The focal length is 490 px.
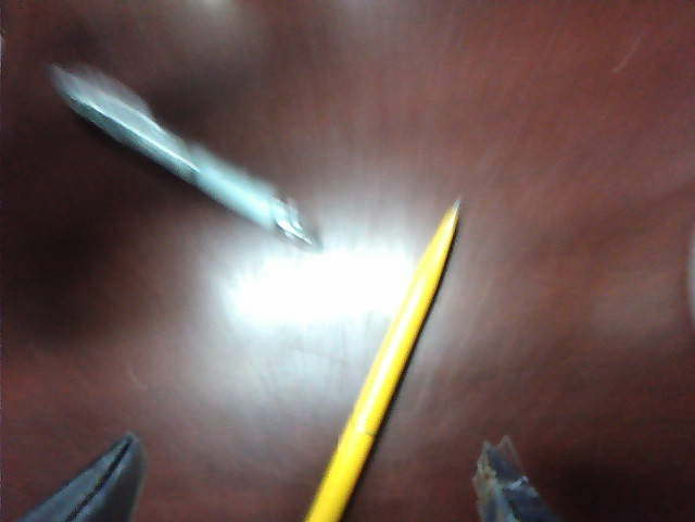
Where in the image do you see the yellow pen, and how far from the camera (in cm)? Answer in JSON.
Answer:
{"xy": [391, 359], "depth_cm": 16.4}

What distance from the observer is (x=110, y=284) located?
0.644 feet

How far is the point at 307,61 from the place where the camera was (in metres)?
0.209

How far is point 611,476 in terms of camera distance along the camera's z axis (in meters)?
0.150

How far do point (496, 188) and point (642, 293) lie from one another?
0.192ft

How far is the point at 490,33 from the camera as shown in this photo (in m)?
0.197

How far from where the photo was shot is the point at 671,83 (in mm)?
178

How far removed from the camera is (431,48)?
0.200m

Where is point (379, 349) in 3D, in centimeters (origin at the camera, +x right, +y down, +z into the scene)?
(0.9, 3.1, 17.2)

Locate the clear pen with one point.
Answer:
(185, 158)

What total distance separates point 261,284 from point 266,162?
0.050 metres

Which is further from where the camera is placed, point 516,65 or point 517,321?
point 516,65

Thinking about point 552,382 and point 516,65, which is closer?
point 552,382

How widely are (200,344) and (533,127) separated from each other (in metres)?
0.147

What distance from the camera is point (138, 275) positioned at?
19.5cm

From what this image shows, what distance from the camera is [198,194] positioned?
201mm

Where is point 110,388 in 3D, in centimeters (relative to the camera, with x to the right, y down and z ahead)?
(-9.1, 4.8, 18.5)

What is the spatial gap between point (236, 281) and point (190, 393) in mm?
44
